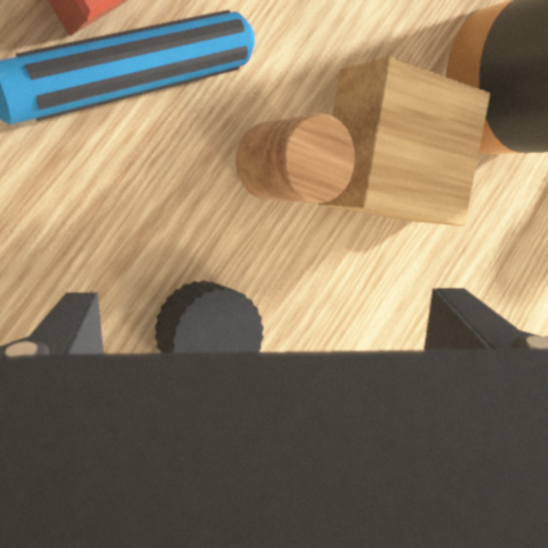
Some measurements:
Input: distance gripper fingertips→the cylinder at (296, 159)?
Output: 62 mm
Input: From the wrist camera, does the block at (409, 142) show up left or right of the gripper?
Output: right
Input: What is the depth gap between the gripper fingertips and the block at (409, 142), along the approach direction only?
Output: 82 mm
